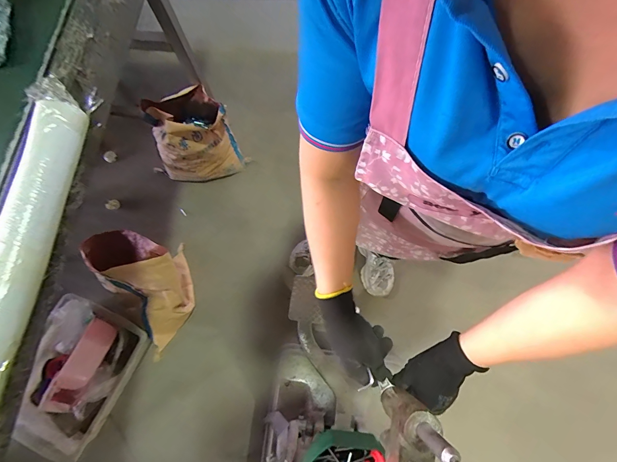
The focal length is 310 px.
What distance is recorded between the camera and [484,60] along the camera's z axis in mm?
184

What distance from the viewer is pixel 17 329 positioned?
0.451 m

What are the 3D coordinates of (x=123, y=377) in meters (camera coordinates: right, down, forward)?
(-0.658, 0.521, 1.120)

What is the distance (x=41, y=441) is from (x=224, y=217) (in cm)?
103.8

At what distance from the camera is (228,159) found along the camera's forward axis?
1334 mm

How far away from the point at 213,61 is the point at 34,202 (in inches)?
53.97

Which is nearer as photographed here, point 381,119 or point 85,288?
point 381,119

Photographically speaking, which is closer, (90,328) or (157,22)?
(157,22)

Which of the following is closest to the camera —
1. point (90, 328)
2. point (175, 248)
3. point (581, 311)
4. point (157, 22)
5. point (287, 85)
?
point (581, 311)

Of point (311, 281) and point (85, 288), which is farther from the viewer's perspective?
point (85, 288)

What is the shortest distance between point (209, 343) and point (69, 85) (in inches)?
40.62

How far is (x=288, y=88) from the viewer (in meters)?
2.014

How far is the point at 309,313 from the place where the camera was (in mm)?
1102

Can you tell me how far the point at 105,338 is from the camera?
1110 mm

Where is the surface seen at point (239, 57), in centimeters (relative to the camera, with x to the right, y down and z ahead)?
(-40.4, -100.9, 182.4)

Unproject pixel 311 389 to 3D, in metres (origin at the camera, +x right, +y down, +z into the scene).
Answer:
(0.012, 0.552, 1.094)

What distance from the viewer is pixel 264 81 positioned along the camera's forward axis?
188.1cm

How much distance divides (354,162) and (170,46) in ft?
2.797

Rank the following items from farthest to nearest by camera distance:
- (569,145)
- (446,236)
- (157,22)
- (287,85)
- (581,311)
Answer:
(287,85) → (157,22) → (446,236) → (581,311) → (569,145)

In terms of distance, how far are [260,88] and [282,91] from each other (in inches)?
8.56

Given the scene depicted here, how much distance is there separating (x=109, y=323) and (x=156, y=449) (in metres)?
0.466

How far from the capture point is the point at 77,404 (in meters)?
1.038

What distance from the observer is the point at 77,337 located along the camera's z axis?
45.46 inches
